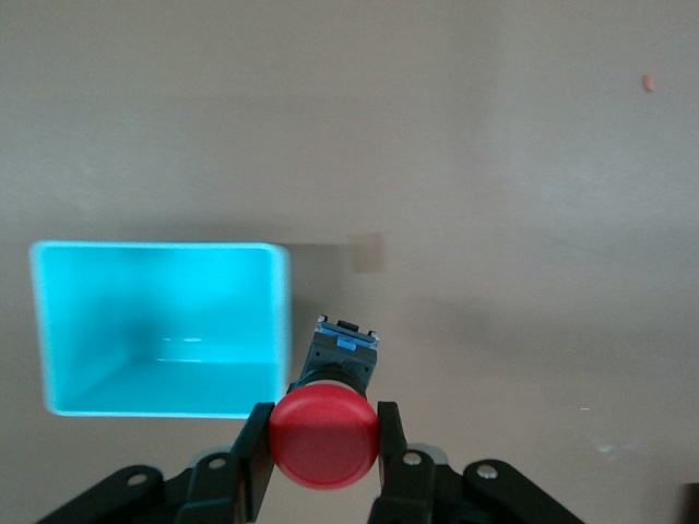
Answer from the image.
Given 47 cm, is the cyan tray at (158, 329) nearer the camera than that?
=> yes
Work out whether point (381, 169) or the red button at (324, 440) is the more distant one.
=> point (381, 169)
From the camera's point of view, which is nearer: point (536, 480) or point (56, 305)?
=> point (56, 305)
